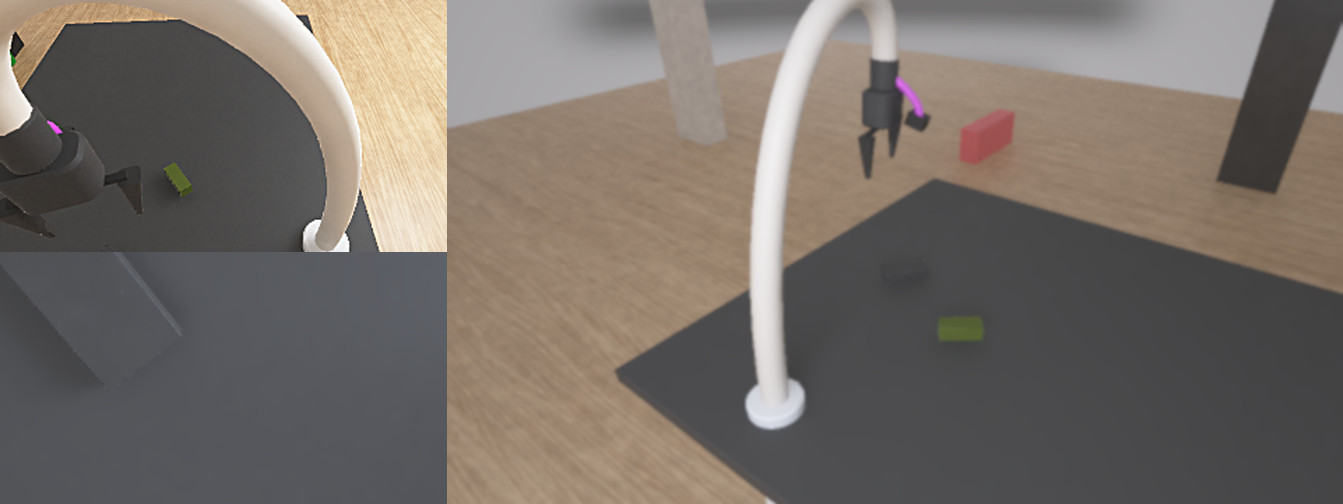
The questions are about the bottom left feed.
Along the viewing direction, how far away is pixel (x=203, y=462)? Round it. Answer in a sentence.

That's 0.37 m.

What distance is there between pixel (x=409, y=341) and the box at (x=83, y=285)? Round it. Tell me briefly.

Around 0.18 m, point to point.

In this image, is pixel (x=214, y=293) over 0.2 m away from the camera?

yes

